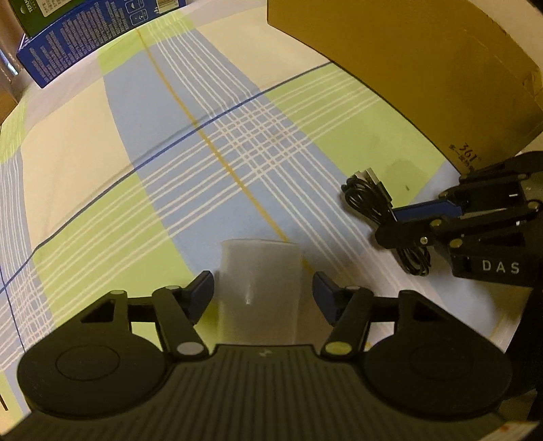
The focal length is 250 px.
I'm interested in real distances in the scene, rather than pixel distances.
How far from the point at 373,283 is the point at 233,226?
0.384 ft

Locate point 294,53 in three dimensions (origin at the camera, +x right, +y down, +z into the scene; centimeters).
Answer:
(3.6, -19.6, 26.2)

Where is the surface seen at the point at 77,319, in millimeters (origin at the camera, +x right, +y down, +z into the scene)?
(-63, 35, 63)

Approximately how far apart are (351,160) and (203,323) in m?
0.182

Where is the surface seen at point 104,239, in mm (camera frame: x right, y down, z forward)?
(-136, 21, 184)

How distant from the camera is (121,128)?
220mm

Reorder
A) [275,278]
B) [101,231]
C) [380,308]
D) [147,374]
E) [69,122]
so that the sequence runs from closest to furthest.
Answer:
[147,374]
[380,308]
[275,278]
[101,231]
[69,122]

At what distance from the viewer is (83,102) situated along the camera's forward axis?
232 mm

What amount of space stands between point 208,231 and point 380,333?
15.4 cm

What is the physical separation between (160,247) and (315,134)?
0.545 feet

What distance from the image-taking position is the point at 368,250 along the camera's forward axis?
18.7cm

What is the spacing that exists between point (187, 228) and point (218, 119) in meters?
0.107

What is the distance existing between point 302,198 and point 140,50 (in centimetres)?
29.9

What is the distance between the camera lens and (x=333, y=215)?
7.75 inches

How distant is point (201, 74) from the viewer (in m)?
0.245

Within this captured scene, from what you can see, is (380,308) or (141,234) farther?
(141,234)

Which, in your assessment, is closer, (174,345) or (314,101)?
(174,345)

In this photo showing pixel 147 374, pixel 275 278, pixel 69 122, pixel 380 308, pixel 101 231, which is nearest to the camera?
pixel 147 374

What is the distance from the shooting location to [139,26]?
0.285 metres

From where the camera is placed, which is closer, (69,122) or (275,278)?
(275,278)

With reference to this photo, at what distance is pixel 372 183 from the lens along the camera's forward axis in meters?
0.163

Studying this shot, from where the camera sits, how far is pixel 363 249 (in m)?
0.187

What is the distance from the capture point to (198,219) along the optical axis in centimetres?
19.3
